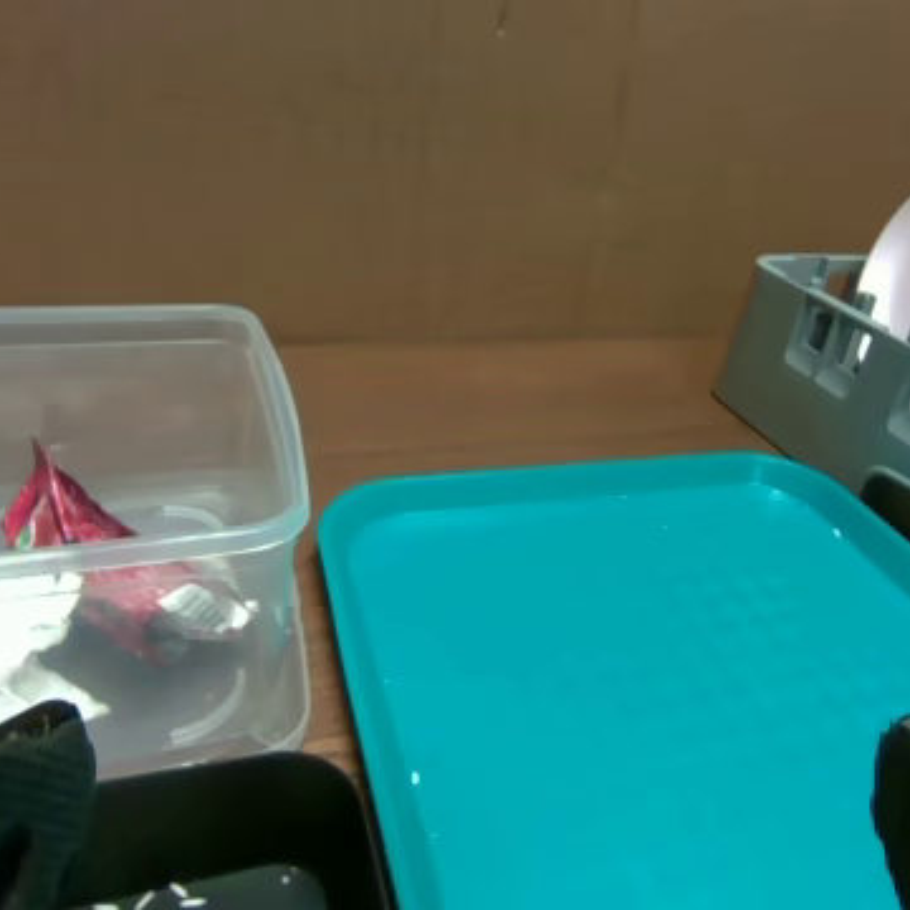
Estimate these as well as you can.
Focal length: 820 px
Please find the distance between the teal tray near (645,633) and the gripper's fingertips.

28.8 cm

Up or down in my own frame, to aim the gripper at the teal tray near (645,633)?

down

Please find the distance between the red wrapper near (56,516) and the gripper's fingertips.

31.1 cm

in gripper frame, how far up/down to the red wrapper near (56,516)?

down 10.3 cm

